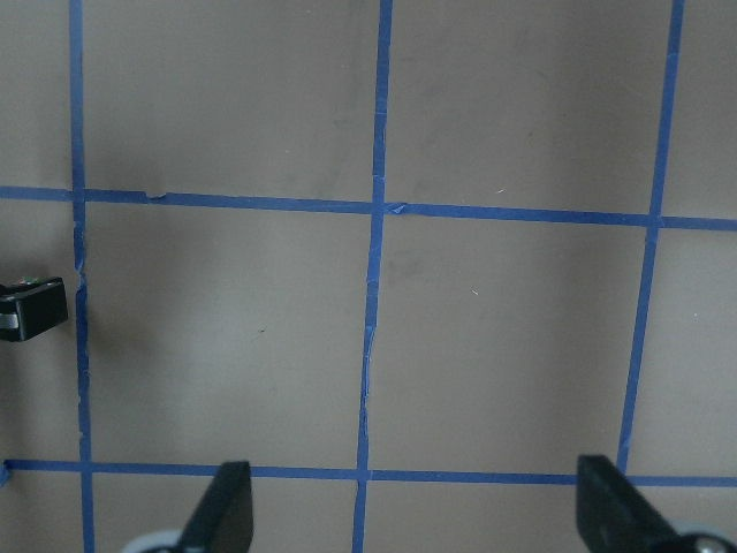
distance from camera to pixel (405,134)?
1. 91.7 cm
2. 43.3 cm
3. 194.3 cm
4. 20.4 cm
2
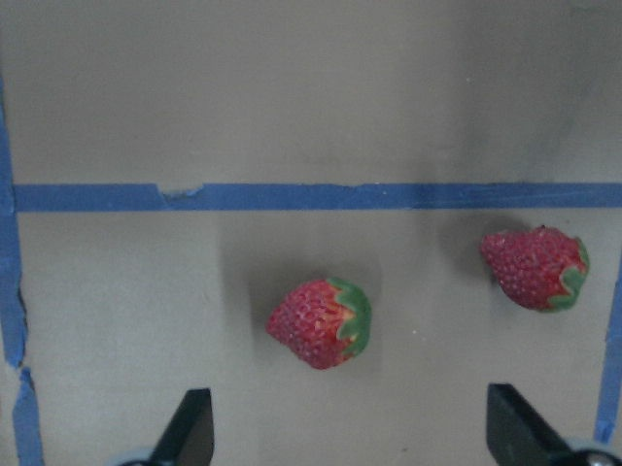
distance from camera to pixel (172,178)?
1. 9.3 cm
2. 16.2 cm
2
